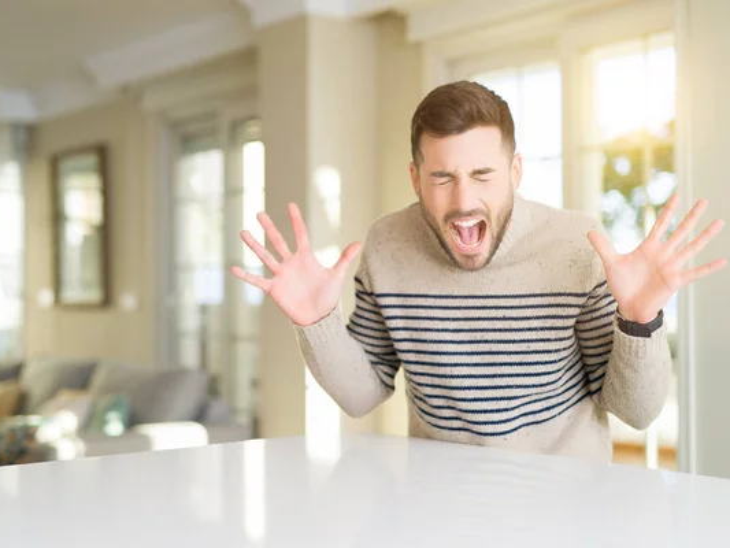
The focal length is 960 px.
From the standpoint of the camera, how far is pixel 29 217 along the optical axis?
23.9 ft

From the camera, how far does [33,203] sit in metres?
7.24

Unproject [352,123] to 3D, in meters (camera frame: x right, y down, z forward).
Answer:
(-0.06, -0.70, 4.47)

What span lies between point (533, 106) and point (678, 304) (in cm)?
114

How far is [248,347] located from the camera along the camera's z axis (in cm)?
541

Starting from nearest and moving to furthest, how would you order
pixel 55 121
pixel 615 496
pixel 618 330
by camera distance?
pixel 615 496, pixel 618 330, pixel 55 121

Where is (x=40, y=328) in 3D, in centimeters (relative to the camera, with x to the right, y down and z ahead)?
(-240, 40, 714)

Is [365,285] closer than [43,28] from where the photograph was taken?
Yes

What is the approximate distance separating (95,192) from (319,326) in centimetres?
520

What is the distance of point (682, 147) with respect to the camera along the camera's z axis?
3.22 meters

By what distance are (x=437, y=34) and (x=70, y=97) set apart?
11.6 feet

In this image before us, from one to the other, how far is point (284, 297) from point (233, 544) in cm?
71

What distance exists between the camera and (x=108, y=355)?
639cm

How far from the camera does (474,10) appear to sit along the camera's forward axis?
155 inches

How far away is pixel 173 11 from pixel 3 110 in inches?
106

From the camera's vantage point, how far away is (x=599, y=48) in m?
3.64

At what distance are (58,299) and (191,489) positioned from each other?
594cm

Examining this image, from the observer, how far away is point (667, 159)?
344 cm

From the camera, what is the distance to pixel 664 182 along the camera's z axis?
3.44 metres

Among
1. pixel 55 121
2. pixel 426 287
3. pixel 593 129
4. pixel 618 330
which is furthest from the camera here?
pixel 55 121

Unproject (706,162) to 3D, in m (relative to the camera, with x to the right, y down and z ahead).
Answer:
(1.12, -0.37, 3.15)

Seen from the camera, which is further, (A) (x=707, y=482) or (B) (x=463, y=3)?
(B) (x=463, y=3)
